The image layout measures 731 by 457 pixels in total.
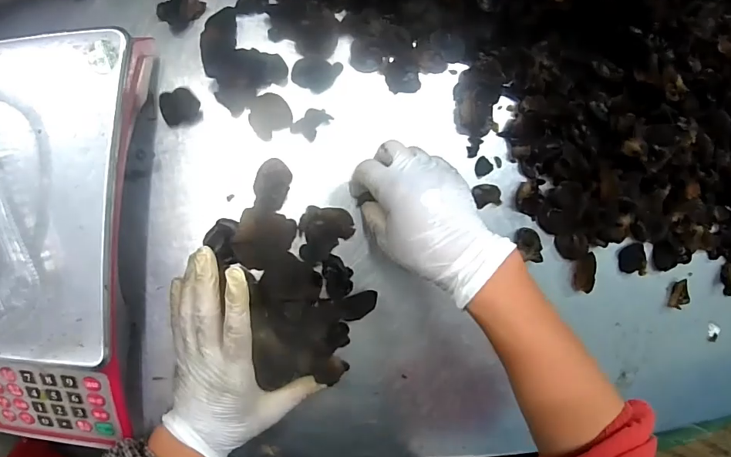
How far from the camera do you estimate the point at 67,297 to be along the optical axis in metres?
0.242

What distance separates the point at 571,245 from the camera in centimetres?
43.3

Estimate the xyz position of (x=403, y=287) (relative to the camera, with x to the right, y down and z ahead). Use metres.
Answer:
(0.033, 0.050, 0.399)

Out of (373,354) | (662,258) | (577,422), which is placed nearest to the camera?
(577,422)

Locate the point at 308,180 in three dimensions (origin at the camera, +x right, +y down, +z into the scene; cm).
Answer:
(-4.6, -3.9, 38.1)

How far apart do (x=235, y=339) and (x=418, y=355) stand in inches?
6.69

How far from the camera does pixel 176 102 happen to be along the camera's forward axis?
0.343m

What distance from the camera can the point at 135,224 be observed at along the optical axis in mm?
354

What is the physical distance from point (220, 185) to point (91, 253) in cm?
13.7

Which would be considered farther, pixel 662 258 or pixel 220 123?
pixel 662 258

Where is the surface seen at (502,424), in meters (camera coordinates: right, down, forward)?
(0.143, 0.193, 0.436)

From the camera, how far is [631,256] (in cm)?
45.2

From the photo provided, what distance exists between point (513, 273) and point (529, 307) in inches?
0.99

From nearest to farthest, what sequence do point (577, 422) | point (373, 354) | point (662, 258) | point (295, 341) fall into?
point (577, 422), point (295, 341), point (373, 354), point (662, 258)

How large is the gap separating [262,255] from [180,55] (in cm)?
18.8

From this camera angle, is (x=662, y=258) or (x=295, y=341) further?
(x=662, y=258)

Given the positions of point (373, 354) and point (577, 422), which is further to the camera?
point (373, 354)

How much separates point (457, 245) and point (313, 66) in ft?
0.646

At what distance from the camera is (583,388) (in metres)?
0.271

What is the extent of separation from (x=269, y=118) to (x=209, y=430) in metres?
0.250

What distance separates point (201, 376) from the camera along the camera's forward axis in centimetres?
31.2

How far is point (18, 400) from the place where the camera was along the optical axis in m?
0.273

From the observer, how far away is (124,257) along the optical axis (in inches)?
13.67
